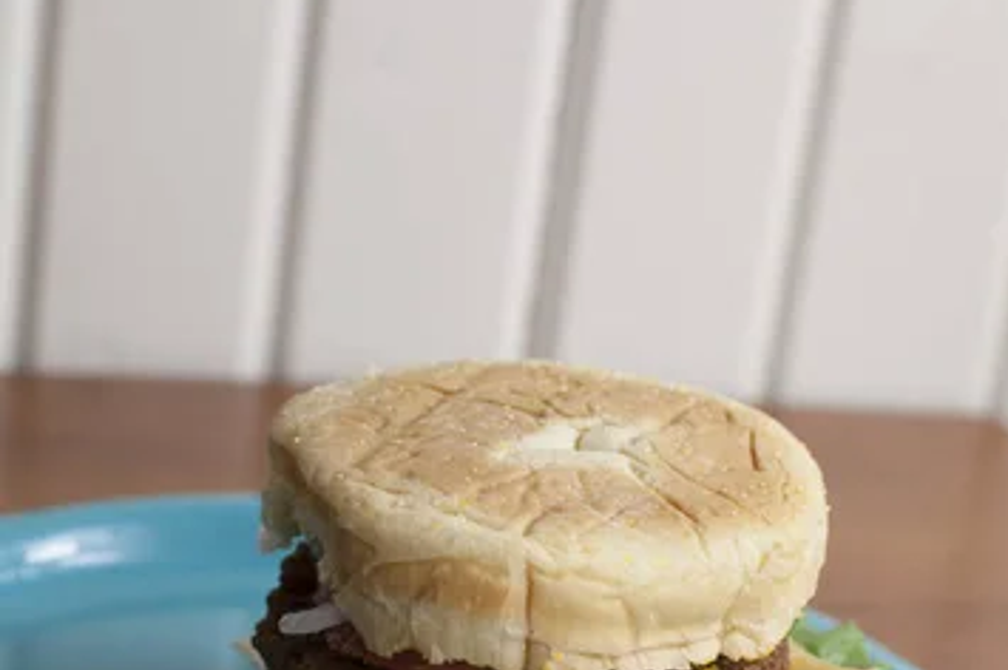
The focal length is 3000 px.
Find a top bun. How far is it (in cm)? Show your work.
Location: (549, 515)
Endpoints: (271, 481), (822, 549)
Size in pixels = sqrt((822 - 271)**2 + (549 - 481)**2) = 555 px
Physical size ~ 10.2 cm
Depth = focal length * physical size / size in pixels = 3000 * 10.2 / 555 = 55.1 cm
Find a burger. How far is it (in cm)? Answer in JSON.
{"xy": [543, 662], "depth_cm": 53.9}
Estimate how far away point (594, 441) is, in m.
0.58
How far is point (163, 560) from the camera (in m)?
0.70
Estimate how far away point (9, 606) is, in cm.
66.7
